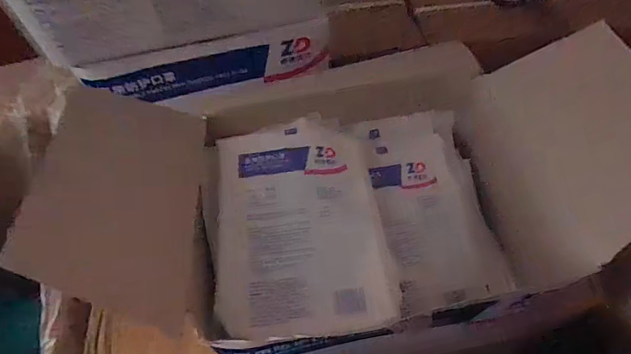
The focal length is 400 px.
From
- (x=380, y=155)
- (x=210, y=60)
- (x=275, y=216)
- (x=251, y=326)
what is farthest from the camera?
(x=210, y=60)

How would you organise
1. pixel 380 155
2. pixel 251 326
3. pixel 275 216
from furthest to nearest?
pixel 380 155
pixel 275 216
pixel 251 326

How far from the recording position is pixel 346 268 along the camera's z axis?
310 mm

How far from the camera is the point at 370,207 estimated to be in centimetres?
33.6

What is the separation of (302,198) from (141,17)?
0.23 meters

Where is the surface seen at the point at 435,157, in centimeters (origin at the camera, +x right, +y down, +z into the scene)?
(11.9, -1.9, 39.5)

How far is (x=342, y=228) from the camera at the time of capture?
12.68 inches

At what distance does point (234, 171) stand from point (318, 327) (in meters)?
0.14

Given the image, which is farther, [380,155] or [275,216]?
[380,155]

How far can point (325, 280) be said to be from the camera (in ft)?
1.01

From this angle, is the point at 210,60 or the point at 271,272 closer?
the point at 271,272

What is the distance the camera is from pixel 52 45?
14.62 inches

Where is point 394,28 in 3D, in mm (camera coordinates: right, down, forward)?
(146, -273, 738)

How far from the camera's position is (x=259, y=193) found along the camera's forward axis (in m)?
0.34

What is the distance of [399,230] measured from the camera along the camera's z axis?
347mm

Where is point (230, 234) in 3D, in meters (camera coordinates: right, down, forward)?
(-0.067, 0.045, 0.319)

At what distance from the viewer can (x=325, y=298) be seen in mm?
301

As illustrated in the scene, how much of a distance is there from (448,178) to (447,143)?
0.140ft

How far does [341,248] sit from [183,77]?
0.843ft

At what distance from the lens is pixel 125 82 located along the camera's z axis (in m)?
0.42

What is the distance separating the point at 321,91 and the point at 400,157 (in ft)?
0.34

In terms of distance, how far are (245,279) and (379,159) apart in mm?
167
